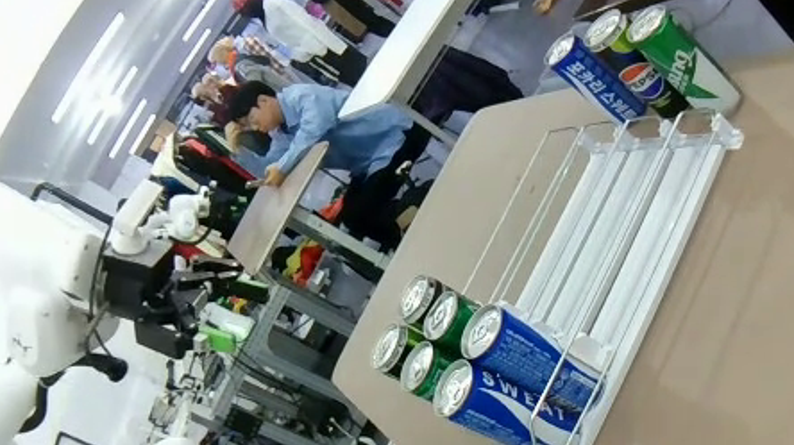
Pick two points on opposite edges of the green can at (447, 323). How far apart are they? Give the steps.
Actual size ≈ 5.3 cm
Opposite edges: (438, 345), (460, 295)
Size in pixels = sqrt((460 - 438)^2 + (345 - 295)^2) = 55 px
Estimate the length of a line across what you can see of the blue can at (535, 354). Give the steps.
Actual size ≈ 4.8 cm
Opposite edges: (518, 384), (546, 336)
Size in pixels = sqrt((546 - 518)^2 + (384 - 336)^2) = 56 px
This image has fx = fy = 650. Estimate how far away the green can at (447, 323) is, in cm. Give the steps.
Distance from the camera = focal length * actual size / size in pixels = 650 * 5.3 / 55 = 62.6 cm
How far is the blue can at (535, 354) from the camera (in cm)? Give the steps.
Distance from the camera = focal length * actual size / size in pixels = 650 * 4.8 / 56 = 55.7 cm
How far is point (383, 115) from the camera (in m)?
2.74
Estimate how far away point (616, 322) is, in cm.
63.0
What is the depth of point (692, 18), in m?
2.41
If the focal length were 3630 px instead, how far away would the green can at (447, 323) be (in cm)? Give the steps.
Distance from the camera = focal length * actual size / size in pixels = 3630 * 5.3 / 55 = 349.8 cm
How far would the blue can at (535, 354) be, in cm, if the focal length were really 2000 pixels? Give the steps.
Distance from the camera = focal length * actual size / size in pixels = 2000 * 4.8 / 56 = 171.4 cm
